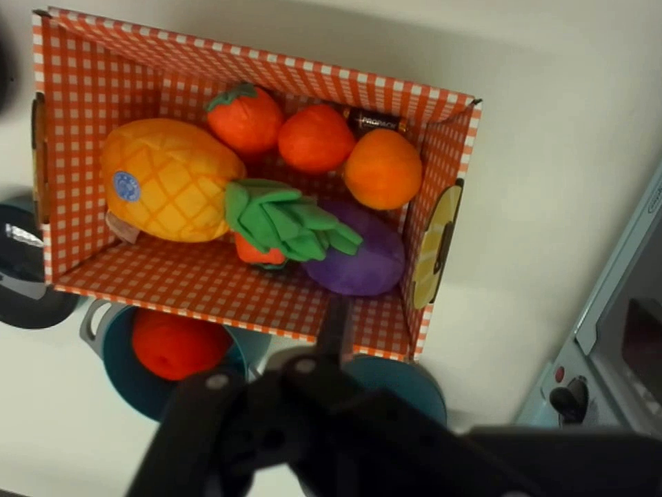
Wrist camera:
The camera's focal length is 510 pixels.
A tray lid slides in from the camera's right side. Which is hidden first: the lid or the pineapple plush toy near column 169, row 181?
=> The pineapple plush toy
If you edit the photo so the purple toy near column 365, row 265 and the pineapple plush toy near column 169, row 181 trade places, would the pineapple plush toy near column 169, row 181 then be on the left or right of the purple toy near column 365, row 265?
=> Right
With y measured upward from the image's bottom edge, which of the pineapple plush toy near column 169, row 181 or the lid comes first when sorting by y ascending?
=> The lid
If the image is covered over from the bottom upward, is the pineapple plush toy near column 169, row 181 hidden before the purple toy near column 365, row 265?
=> No
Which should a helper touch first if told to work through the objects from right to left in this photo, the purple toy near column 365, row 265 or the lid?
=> The purple toy
